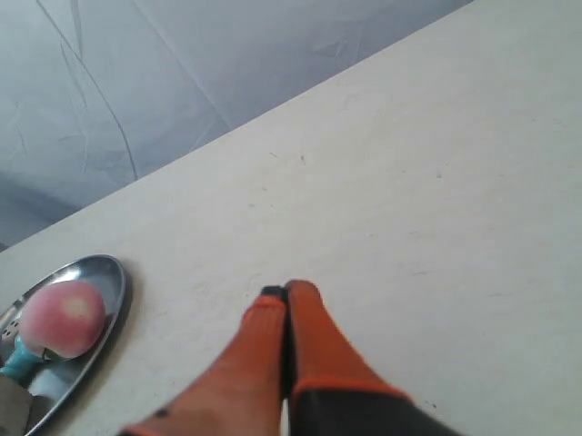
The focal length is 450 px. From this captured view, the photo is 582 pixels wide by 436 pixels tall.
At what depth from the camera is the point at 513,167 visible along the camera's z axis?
0.35 meters

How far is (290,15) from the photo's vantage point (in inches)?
27.49

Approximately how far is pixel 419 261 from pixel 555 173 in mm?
116

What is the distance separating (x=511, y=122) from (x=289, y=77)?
0.44m

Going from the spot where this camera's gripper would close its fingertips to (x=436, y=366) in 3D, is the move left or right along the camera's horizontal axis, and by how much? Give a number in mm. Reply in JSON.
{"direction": "right", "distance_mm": 89}

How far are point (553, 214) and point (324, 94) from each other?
1.256ft

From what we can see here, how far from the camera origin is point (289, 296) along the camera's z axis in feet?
0.36

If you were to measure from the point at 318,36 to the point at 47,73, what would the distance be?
449 mm

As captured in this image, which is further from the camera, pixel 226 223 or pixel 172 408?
pixel 226 223

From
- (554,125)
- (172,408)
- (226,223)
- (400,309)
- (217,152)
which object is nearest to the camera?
(172,408)

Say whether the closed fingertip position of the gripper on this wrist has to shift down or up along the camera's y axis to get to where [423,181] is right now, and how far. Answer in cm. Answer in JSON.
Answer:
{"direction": "up", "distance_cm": 4.8}

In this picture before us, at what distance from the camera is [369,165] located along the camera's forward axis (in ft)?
1.48

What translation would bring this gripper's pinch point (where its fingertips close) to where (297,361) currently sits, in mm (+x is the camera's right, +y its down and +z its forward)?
(2, -1, -33)

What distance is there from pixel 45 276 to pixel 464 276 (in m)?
0.59

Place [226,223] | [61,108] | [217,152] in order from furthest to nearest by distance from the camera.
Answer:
[61,108] > [217,152] > [226,223]

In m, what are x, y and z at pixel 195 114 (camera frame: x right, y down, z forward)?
(-0.170, -0.152, 0.806)

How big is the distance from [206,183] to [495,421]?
1.498ft

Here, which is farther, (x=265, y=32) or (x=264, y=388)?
(x=265, y=32)

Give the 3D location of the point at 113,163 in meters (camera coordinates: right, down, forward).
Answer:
(-0.342, -0.069, 0.873)

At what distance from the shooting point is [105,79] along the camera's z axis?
2.485ft

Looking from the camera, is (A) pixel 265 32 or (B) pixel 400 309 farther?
(A) pixel 265 32

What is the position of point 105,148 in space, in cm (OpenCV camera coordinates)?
(-34.8, -9.6, 84.9)

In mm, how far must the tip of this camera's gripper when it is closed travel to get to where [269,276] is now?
288

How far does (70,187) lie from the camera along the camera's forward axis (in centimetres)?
90.8

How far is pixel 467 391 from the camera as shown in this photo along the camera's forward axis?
25.2cm

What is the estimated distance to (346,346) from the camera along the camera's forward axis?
0.09 meters

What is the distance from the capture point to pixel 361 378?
75 millimetres
